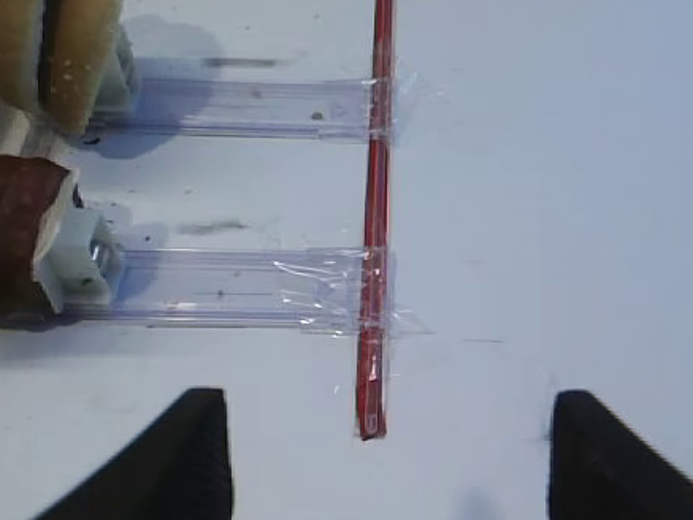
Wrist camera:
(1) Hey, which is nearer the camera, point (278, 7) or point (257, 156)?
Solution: point (257, 156)
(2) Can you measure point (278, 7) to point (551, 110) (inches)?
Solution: 6.2
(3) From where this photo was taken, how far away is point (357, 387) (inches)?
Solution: 11.5
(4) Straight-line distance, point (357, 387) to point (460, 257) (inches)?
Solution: 2.8
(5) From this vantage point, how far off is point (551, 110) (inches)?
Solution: 14.5
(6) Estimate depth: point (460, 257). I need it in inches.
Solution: 12.6
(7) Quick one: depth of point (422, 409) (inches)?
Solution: 11.2
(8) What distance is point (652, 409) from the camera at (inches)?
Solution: 11.1
